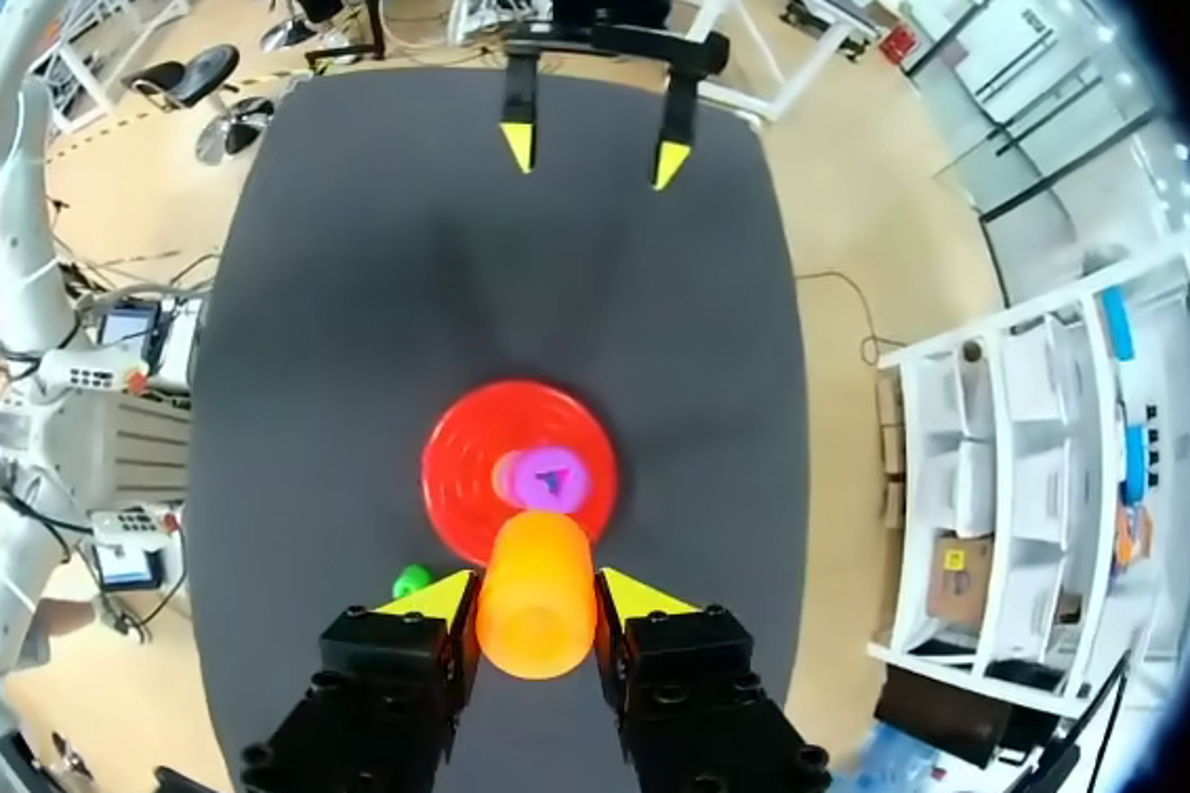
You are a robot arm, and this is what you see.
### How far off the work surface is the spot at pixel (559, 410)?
about 2 cm

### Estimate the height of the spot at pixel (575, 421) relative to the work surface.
about 2 cm

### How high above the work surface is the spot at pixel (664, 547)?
about 0 cm

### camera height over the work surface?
about 40 cm

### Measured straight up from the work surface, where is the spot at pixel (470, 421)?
about 2 cm

